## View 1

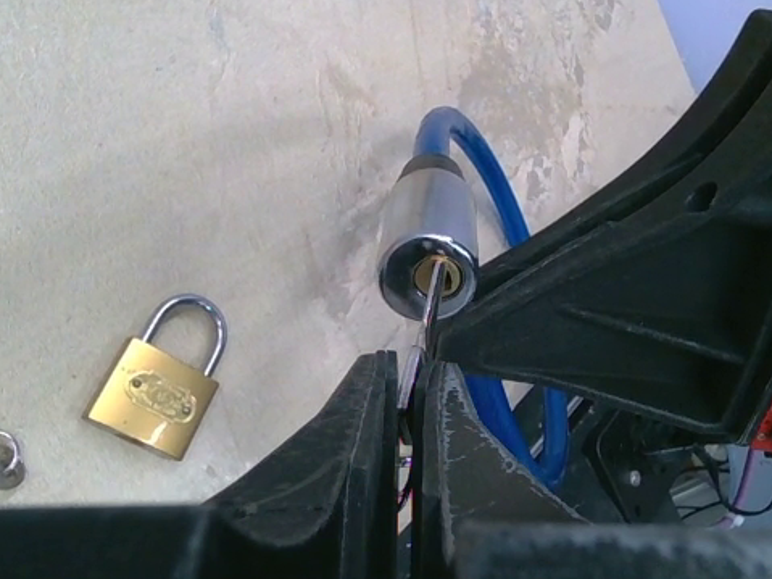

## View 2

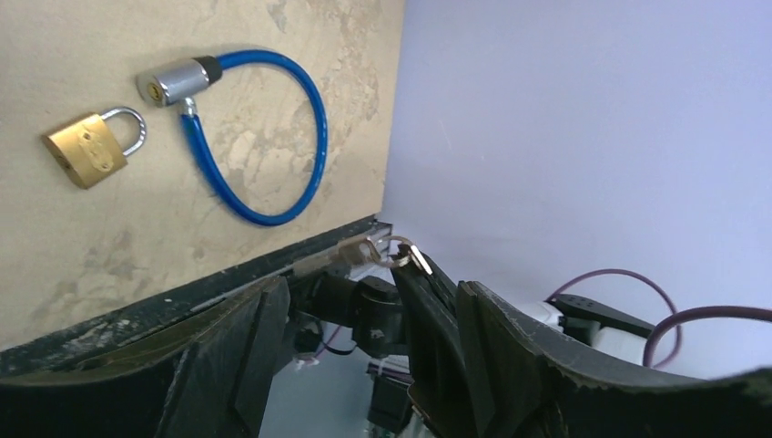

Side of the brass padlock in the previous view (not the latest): left.
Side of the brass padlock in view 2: left.
